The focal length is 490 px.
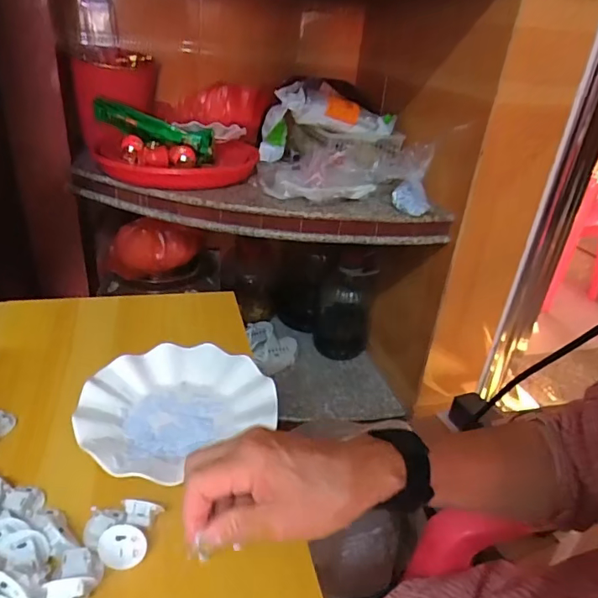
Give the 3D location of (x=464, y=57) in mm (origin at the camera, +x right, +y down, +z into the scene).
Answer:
(322, -468, 945)

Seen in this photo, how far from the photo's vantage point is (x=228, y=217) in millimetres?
964

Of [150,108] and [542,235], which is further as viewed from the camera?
[150,108]

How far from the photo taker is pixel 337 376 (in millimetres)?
1345

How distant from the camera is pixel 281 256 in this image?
1.463m

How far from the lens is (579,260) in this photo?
1998mm

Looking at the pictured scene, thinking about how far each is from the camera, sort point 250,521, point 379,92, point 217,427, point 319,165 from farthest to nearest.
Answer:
point 379,92 > point 319,165 > point 217,427 > point 250,521

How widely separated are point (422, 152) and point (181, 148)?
49.2 cm

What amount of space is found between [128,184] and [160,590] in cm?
83.5

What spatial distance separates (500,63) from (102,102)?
2.874 ft

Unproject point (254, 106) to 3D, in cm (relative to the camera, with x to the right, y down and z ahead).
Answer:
(-11.9, -51.0, 129.0)

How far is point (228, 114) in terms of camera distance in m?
1.285

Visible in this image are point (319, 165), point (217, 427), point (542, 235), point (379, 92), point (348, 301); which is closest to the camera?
point (217, 427)

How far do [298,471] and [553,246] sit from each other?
3.229ft

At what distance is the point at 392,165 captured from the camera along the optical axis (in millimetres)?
966

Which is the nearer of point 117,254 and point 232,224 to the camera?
point 232,224

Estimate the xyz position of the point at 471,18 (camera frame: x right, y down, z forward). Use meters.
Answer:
(0.377, -0.612, 1.065)

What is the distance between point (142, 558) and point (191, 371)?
0.214 m

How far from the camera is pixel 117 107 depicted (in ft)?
3.634

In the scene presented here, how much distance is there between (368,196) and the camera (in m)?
1.013

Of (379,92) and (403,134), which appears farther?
(379,92)

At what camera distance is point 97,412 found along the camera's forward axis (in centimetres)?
46.0

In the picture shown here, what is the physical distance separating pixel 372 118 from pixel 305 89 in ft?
0.522
